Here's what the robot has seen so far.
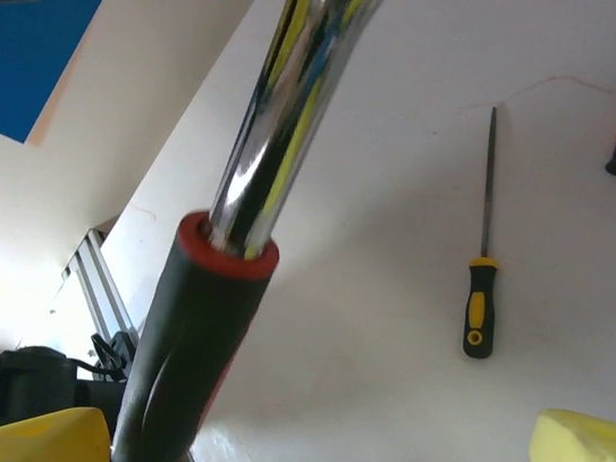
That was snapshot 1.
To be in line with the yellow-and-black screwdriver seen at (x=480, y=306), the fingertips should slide 10 cm right.
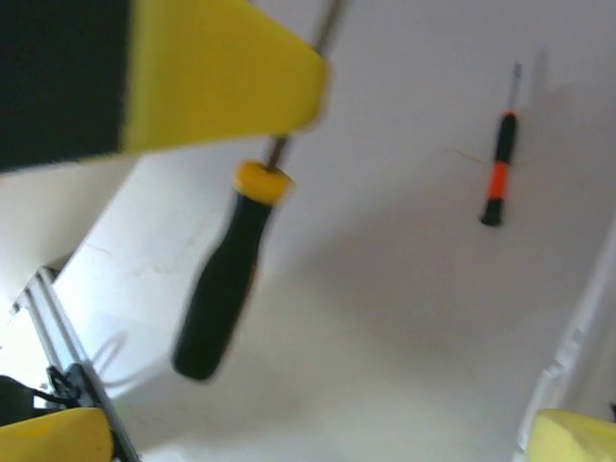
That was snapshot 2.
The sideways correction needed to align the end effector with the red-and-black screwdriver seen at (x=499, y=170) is 14 cm right.
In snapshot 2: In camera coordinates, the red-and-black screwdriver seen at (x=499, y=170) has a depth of 34 cm.
